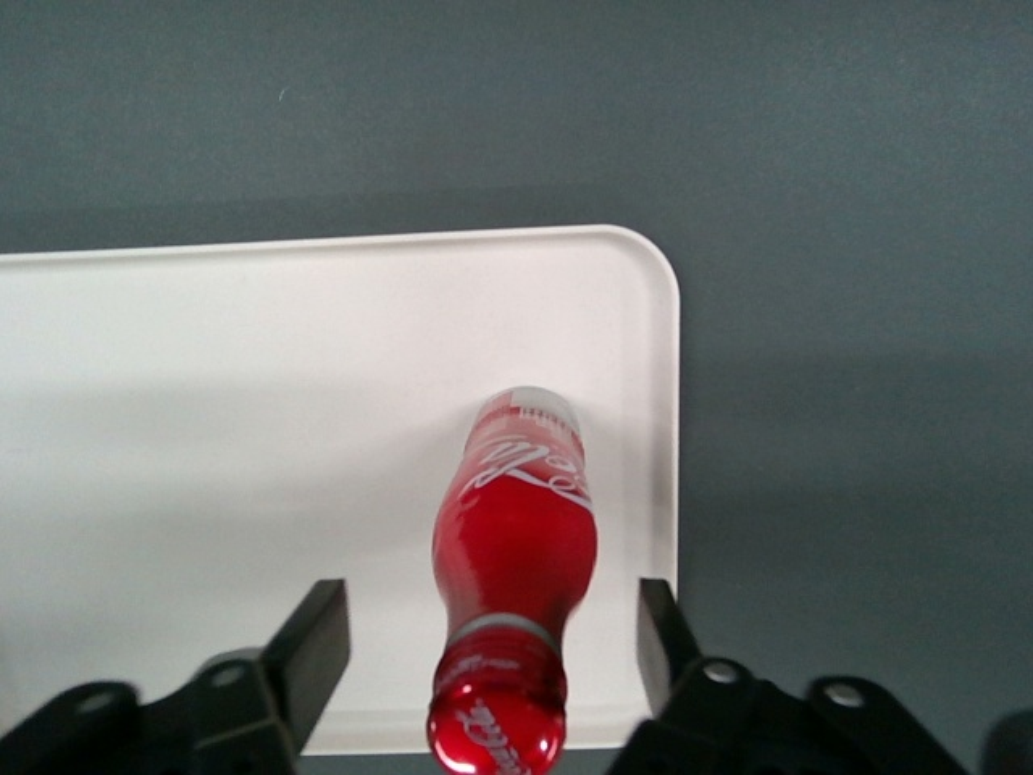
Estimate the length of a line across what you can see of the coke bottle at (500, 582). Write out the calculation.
True size ≈ 3.7 cm
Opposite edges: (436, 580), (588, 585)
Apparent size = √((588 − 436)² + (585 − 580)²) = 152 px
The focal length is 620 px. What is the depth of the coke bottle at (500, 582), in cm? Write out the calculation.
Distance from the camera = focal length × true size / apparent size = 620 × 3.7 / 152 = 15.1 cm
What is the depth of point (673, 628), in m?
0.118
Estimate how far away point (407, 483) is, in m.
0.299
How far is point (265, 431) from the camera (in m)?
0.294
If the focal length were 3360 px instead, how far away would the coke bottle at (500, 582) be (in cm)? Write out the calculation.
Distance from the camera = focal length × true size / apparent size = 3360 × 3.7 / 152 = 81.8 cm
